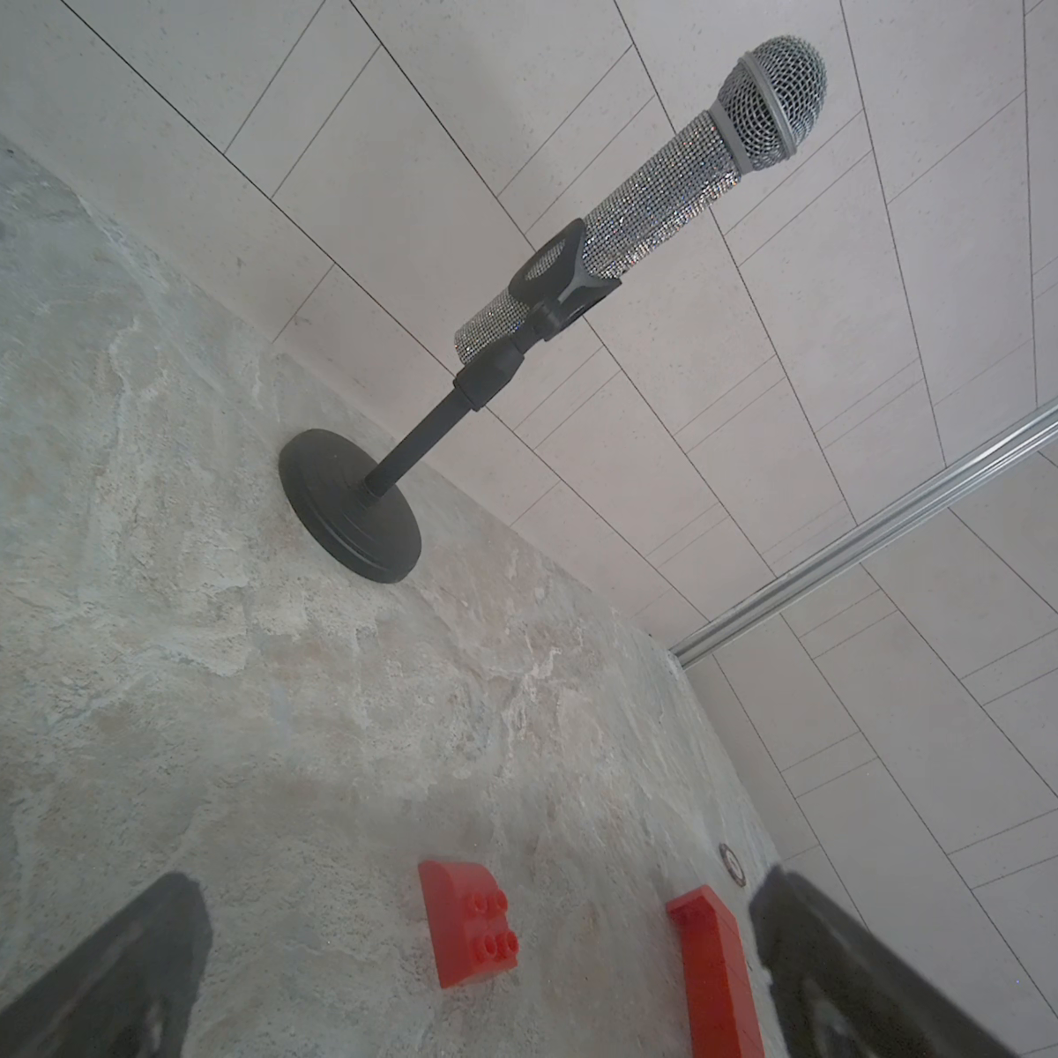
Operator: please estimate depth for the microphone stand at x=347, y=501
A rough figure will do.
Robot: approximately 14 inches
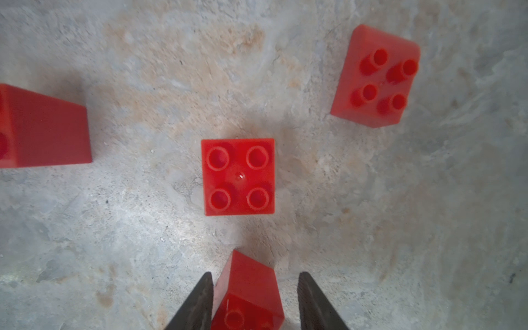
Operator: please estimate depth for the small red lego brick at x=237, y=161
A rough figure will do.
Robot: approximately 3 inches
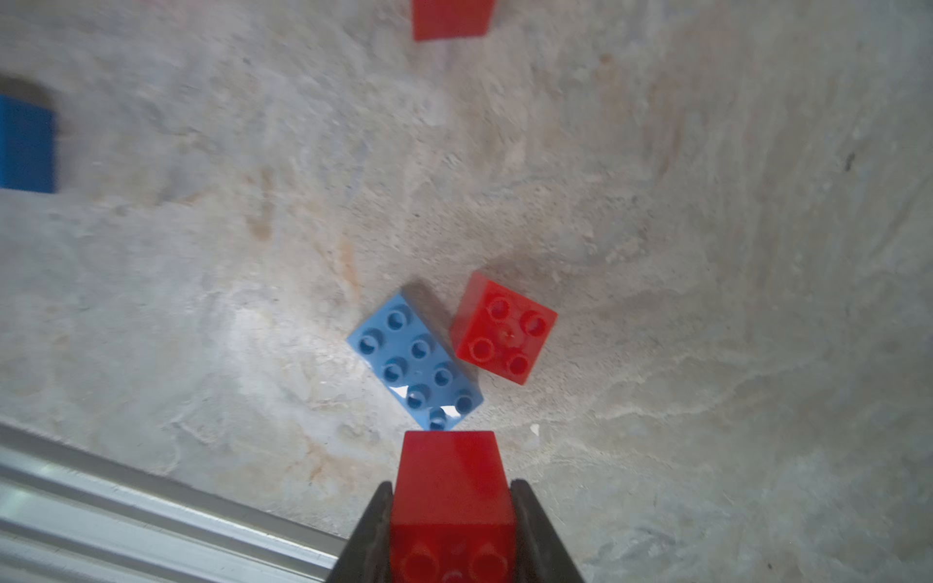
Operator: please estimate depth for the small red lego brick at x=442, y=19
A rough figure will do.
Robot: approximately 5 inches
